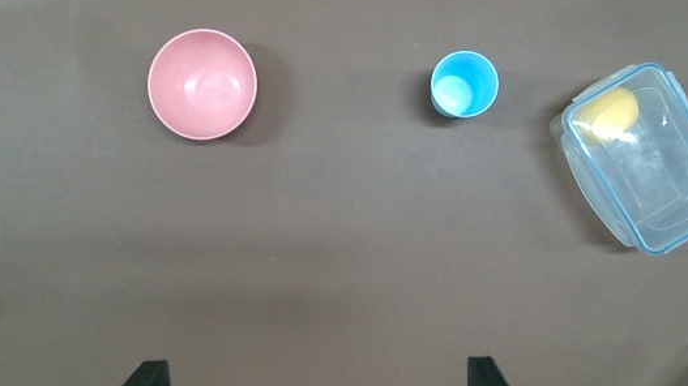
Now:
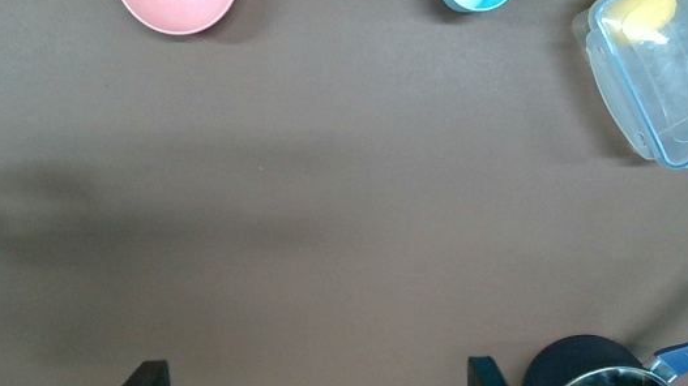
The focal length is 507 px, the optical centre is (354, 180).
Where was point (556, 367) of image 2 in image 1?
out of view
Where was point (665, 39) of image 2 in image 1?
[631, 138]
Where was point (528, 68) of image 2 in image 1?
[513, 165]
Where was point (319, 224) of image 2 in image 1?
[325, 312]
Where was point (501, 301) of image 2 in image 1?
out of view
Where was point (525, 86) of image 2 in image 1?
[511, 181]
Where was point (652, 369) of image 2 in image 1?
out of view
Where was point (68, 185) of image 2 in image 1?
[92, 275]
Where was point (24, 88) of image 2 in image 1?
[60, 186]
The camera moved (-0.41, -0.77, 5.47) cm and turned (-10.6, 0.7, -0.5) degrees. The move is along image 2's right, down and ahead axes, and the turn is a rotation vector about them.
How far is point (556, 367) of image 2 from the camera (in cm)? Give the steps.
In image 1: out of view, so can't triangulate
Depth ~ 60.7 cm
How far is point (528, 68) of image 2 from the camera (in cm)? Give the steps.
In image 1: (513, 165)
Lens distortion: small
Without the rotation = (513, 165) rotated by (10.6, -0.7, 0.5) degrees = (510, 71)
Shift in x = 510 - 528 = -18 px
Pixels from centre = 510 - 354 = 156 px
Depth = (focal length * move right - pixels from centre * move ahead) / shift = (507 * (-0.41) - 156 * 5.47) / (-18) = (-207.87 - 853.32) / (-18) = -1061.19 / (-18) = 59.0 cm
